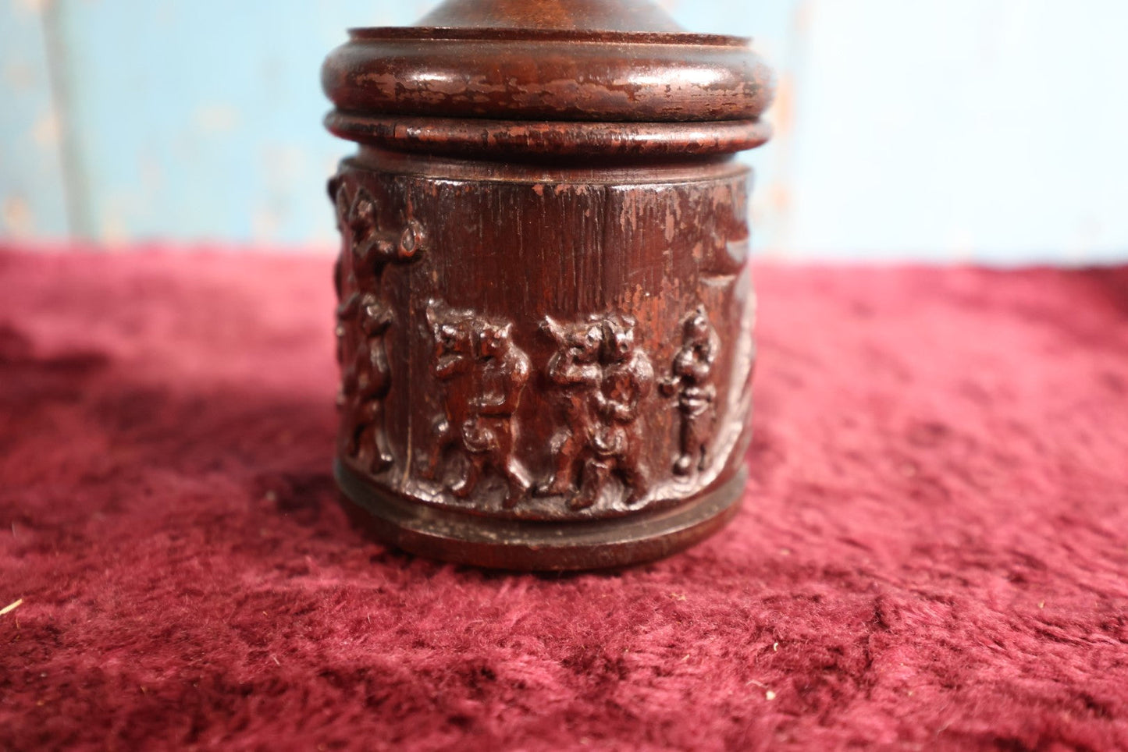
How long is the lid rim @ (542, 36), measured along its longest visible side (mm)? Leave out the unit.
85
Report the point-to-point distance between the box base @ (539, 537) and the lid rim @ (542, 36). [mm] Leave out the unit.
110
